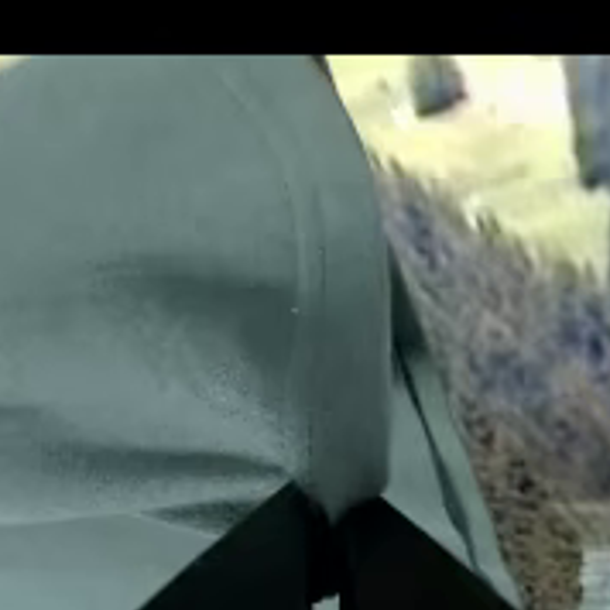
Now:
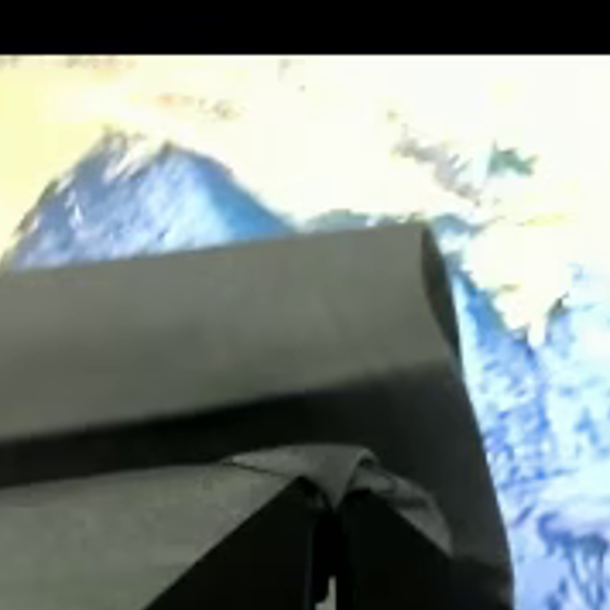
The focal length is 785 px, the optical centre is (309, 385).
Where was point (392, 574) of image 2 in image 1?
on the gripper
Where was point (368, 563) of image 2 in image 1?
on the gripper
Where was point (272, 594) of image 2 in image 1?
on the gripper
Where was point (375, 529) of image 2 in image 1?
on the gripper
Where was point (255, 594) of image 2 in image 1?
on the gripper
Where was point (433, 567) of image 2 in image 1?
on the gripper
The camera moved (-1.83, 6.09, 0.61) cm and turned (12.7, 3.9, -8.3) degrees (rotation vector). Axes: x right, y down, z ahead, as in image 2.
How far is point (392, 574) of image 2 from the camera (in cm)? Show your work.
Same point in image 1: it moves with the camera, so can't triangulate
Estimated depth ~ 13.9 cm
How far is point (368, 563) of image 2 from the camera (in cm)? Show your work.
Same point in image 1: it moves with the camera, so can't triangulate
Estimated depth ~ 14.4 cm
